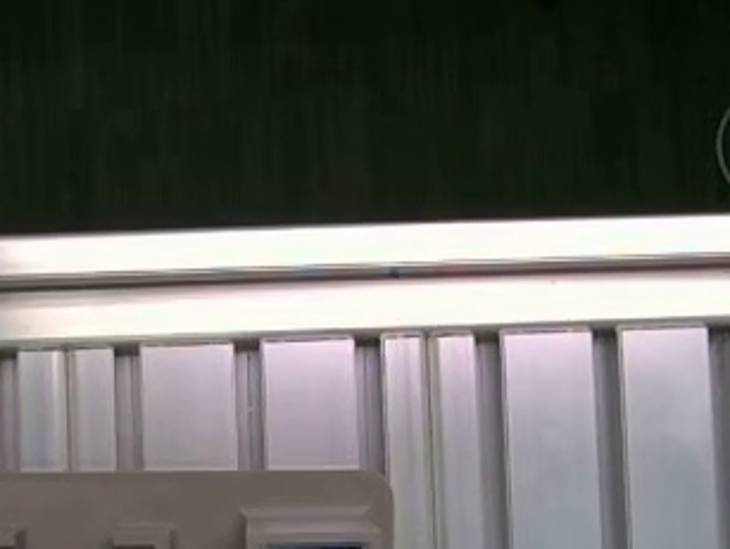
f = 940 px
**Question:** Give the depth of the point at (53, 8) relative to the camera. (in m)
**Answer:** 1.145 metres.

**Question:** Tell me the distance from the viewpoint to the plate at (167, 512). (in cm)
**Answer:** 28.8 centimetres.

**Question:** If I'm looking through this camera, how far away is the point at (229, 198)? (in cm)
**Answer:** 113.8 centimetres.

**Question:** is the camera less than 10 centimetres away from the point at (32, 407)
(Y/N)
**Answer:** N.

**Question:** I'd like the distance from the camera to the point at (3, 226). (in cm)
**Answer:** 110.4 centimetres.

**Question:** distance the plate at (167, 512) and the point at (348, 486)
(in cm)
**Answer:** 5.8 centimetres.

